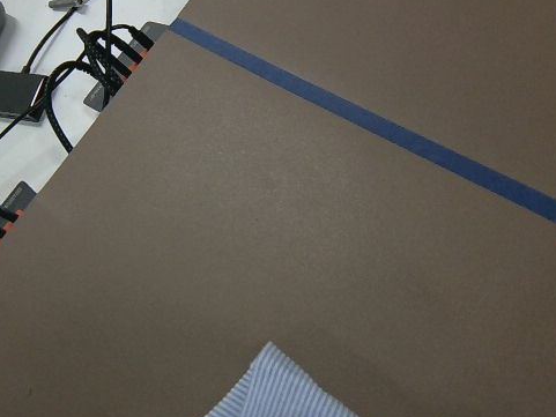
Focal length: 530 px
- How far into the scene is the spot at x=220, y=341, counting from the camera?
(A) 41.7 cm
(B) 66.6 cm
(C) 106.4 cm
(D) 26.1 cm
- (D)
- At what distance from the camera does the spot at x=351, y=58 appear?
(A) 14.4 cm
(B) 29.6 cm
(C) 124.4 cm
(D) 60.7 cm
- (B)
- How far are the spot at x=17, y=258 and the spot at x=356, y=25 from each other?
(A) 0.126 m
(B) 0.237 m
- (B)
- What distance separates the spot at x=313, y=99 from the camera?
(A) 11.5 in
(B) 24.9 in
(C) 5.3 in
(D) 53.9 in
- (A)
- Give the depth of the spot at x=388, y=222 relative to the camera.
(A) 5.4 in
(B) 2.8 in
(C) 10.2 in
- (C)
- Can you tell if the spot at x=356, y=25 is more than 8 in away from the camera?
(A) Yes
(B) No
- (A)
